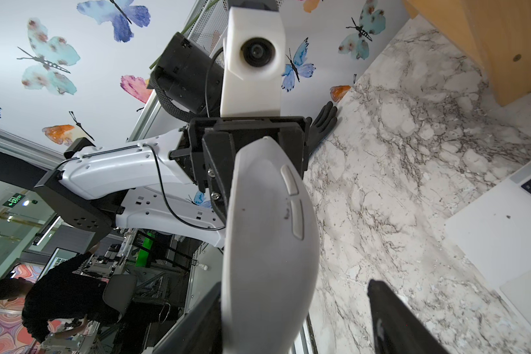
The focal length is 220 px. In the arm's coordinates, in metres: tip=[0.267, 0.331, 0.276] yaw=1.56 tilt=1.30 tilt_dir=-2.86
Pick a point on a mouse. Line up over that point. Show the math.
Mouse: at (270, 247)
Spot straight below the gripper: (305, 298)
Offset right in the image ≈ 0.010 m, after correcting for the viewing angle (in raw pixels, the point is left of the landing spot)
Offset up in the image ≈ 0.009 m
Image right, in the arm's axes = (cos(yaw), sin(yaw)) = (cos(1.56), sin(1.56)) = (0.011, 1.000)
Image up, in the arm's axes = (-sin(yaw), cos(yaw)) = (-1.000, 0.011)
Move = offset right · image right + offset up · image up = 0.010 · (0.011, 1.000) + 0.009 · (-1.000, 0.011) = (-0.009, 0.010) m
New position = tip + move = (0.267, 0.331) + (-0.009, 0.010) = (0.258, 0.341) m
Distance to move = √((-0.009)² + 0.010²) = 0.013 m
Already lined up (within 0.02 m)? 0.013 < 0.02, so yes
